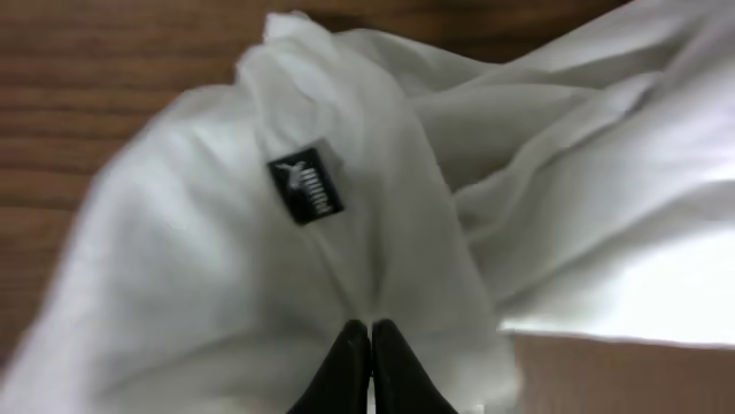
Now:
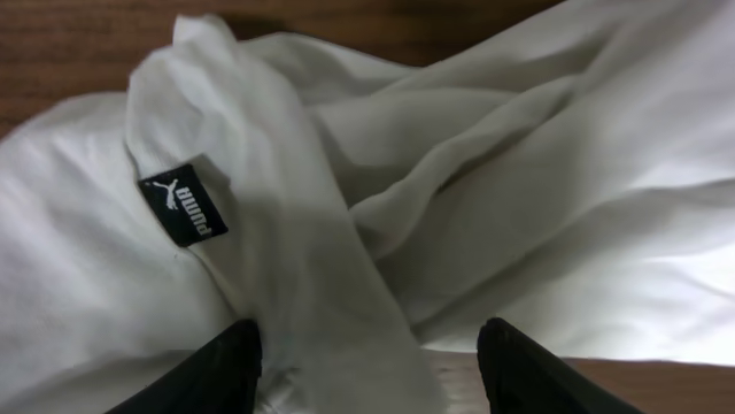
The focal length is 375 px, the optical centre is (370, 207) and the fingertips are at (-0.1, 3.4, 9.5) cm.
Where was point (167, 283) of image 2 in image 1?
[286, 258]
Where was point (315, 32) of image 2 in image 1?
[391, 28]
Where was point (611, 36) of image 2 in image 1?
[692, 34]
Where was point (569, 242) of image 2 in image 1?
[642, 229]
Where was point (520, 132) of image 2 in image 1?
[605, 127]
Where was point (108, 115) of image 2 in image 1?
[234, 105]
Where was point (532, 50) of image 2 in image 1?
[611, 46]
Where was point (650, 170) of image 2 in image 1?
[724, 165]
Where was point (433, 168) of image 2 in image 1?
[530, 159]
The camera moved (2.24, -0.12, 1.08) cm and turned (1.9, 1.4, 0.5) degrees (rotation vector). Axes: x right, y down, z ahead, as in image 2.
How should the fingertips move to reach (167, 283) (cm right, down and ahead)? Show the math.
In image 1: (286, 258)
Lens distortion: small
Corrected for the turn = (286, 258) rotated by (-1.9, -1.4, -0.5) degrees = (276, 272)
Disparity in x = 276 − 167 = 109 px
Pixels from centre = 276 − 370 = -94 px
Depth = (focal length × move right − pixels from centre × move ahead) ÷ disparity = (375 × 2.24 − (-94) × 1.08) ÷ 109 = (840 − (-101.52)) ÷ 109 = 941.52 ÷ 109 = 8.6 cm
Right of the camera = (x − centre x) × depth ÷ focal length = (167 − 370) × 8.6 ÷ 375 = -4.7 cm
Down from the camera = (y − centre y) × depth ÷ focal length = (283 − 207) × 8.6 ÷ 375 = 1.7 cm
From the fingertips = (right, down, depth) − fingertips = (-4.7, 1.7, 8.6) − (-0.1, 3.4, 9.5) = (-4.6, -1.7, -0.9) cm
Between the fingers? maybe
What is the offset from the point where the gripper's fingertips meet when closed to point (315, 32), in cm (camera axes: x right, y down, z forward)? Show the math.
In image 1: (391, 28)
Lens distortion: small
Corrected for the turn = (391, 28) rotated by (-1.9, -1.4, -0.5) degrees = (380, 43)
Disparity in x = 380 − 315 = 65 px
Pixels from centre = 380 − 370 = 10 px
Depth = (focal length × move right − pixels from centre × move ahead) ÷ disparity = (375 × 2.24 − 10 × 1.08) ÷ 65 = (840 − 10.8) ÷ 65 = 829.2 ÷ 65 = 12.8 cm
Right of the camera = (x − centre x) × depth ÷ focal length = (315 − 370) × 12.8 ÷ 375 = -1.9 cm
Down from the camera = (y − centre y) × depth ÷ focal length = (32 − 207) × 12.8 ÷ 375 = -6.0 cm
From the fingertips = (right, down, depth) − fingertips = (-1.9, -6.0, 12.8) − (-0.1, 3.4, 9.5) = (-1.8, -9.4, 3.3) cm
Between the fingers? no
